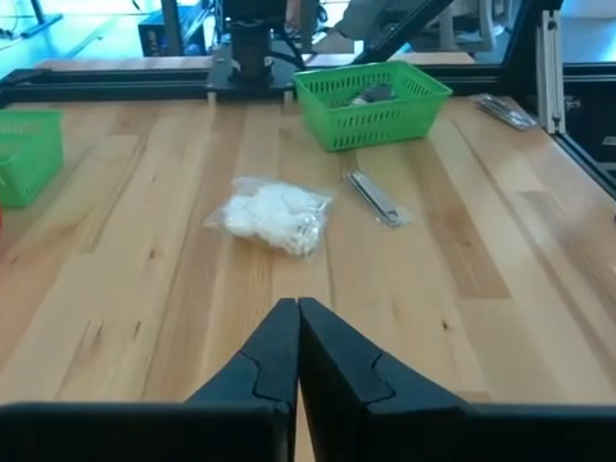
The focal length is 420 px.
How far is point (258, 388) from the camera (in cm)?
6.0
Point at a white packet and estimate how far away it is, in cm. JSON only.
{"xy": [275, 212], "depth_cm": 34.7}
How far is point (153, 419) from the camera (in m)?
0.034
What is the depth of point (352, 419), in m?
0.061
